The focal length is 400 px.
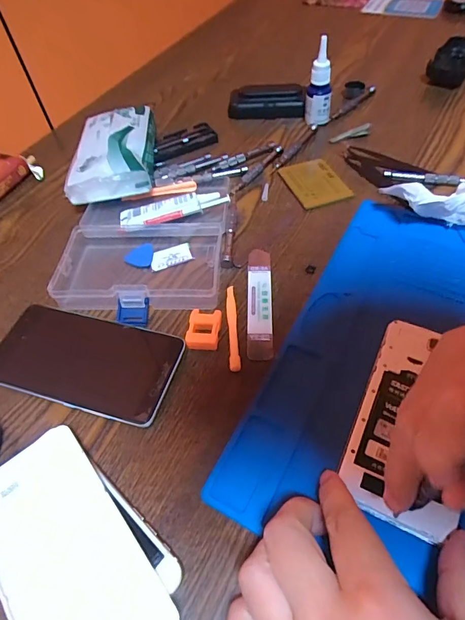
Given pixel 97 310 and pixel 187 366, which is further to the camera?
pixel 97 310

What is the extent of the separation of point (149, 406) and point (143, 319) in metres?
0.081

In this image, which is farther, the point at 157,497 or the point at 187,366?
the point at 187,366

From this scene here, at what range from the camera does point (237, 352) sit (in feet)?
1.027

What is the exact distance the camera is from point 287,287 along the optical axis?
35.7 centimetres

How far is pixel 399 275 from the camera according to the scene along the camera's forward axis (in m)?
0.351

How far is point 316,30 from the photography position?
0.783 meters

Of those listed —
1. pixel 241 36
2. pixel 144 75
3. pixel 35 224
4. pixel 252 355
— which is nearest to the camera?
pixel 252 355

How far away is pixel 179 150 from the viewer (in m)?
0.502

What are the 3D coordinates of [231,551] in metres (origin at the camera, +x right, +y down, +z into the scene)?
(-0.001, 0.143, 0.237)

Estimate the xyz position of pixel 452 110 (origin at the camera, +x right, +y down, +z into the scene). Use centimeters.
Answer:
(27.9, -25.3, 50.8)

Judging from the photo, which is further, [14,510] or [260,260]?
[260,260]

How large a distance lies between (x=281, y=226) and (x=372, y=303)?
12.5cm

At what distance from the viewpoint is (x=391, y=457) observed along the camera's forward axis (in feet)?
0.631

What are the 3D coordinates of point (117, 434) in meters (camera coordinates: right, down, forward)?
(-0.082, 0.088, 0.284)

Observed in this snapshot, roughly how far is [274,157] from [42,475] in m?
0.398

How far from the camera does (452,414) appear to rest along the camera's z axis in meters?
0.152

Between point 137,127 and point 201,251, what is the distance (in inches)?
8.06

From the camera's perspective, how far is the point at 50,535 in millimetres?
242

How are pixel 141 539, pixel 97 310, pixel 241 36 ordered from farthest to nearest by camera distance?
pixel 241 36
pixel 97 310
pixel 141 539

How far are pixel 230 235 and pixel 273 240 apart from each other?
1.70 inches

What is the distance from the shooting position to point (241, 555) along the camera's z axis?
0.772 feet

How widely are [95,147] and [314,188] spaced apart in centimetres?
25.0
